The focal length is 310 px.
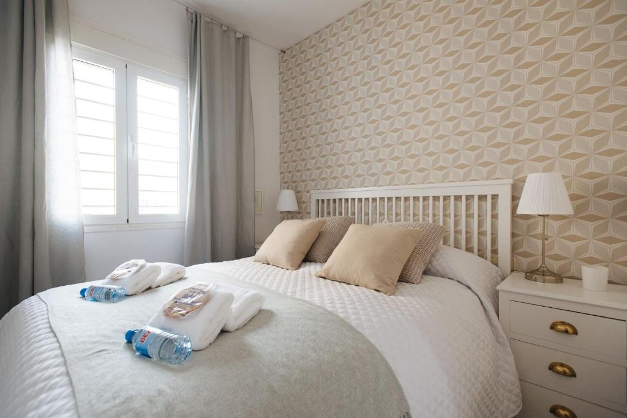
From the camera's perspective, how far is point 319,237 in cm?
218

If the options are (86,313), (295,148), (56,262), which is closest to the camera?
(86,313)

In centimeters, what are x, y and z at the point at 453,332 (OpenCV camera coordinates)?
(53, 47, 117)

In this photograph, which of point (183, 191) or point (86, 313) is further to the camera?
point (183, 191)

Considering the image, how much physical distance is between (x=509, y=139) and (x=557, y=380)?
1.28 meters

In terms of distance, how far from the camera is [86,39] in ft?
7.10

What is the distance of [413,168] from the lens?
7.58ft

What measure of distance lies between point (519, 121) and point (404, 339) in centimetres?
155

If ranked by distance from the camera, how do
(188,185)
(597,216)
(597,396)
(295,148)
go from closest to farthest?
(597,396) < (597,216) < (188,185) < (295,148)

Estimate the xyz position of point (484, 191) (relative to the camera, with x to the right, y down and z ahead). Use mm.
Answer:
(1057, -106, 1915)

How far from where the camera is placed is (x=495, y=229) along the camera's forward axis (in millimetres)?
1917

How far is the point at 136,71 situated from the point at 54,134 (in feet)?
2.59

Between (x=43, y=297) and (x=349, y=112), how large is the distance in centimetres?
235

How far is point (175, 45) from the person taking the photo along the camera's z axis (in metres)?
2.62

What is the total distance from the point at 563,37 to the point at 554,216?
988 mm

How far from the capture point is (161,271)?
1.48 m

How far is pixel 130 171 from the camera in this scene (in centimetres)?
240

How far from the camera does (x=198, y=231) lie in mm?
2672

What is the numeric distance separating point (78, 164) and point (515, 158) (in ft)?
9.11

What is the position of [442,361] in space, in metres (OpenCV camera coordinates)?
(0.43, 0.51, 1.04)

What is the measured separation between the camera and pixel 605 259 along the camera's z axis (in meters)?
1.59

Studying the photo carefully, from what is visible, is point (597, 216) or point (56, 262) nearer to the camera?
point (597, 216)

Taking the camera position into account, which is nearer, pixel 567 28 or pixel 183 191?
pixel 567 28
